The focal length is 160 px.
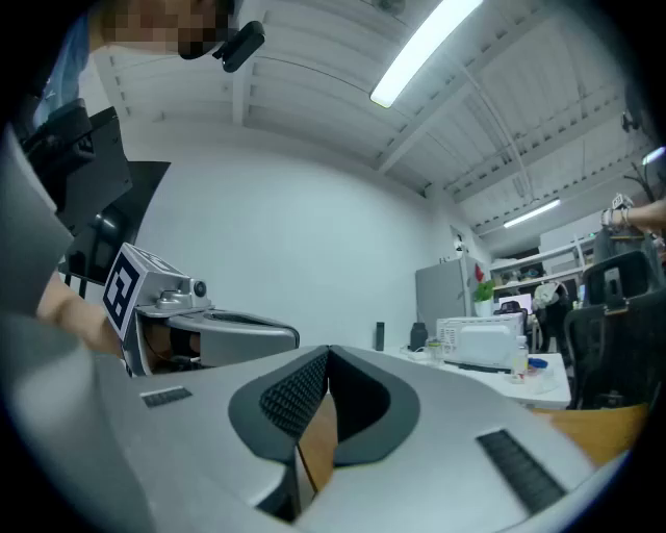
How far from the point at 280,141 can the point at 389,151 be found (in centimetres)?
121.4

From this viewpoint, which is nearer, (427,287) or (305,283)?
(305,283)

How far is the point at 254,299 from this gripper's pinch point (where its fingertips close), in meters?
0.981

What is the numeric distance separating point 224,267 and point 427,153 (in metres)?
2.465

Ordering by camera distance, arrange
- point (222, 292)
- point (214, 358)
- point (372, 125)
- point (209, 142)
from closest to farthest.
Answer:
1. point (214, 358)
2. point (222, 292)
3. point (209, 142)
4. point (372, 125)

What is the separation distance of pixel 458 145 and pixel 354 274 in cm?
205.4

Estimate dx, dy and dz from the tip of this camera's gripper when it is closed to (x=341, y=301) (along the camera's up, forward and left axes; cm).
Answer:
(-21.2, 101.9, -8.2)

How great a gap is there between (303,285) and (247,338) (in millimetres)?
981

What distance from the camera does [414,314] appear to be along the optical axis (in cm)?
131.4

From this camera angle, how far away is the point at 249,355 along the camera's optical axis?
94mm

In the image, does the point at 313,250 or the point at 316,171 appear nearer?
the point at 313,250

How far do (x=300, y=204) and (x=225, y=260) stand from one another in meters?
0.699

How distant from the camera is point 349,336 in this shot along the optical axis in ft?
3.548

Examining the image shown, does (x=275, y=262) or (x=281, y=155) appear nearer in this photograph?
(x=275, y=262)

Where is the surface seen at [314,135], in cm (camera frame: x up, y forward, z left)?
(146.0, 146.6, 18.8)

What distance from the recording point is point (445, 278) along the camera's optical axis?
4.016 feet

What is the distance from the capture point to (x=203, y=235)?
2.965 ft

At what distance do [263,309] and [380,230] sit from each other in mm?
1169

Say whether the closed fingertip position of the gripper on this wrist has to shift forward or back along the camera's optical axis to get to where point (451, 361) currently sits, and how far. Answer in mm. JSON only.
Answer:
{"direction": "forward", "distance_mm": 543}

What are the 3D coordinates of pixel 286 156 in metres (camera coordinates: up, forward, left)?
(1.017, 1.266, 0.419)

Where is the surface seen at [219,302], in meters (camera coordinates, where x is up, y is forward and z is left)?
(-0.237, 0.860, 0.717)

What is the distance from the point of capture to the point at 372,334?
1141 mm

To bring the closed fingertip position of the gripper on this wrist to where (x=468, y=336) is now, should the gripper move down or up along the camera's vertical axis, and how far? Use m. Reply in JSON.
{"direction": "down", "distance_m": 0.318}

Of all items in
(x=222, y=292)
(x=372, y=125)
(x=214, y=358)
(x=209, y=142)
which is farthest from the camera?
(x=372, y=125)

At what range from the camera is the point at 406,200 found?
1642 mm

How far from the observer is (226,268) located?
920 mm

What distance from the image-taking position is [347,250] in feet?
4.051
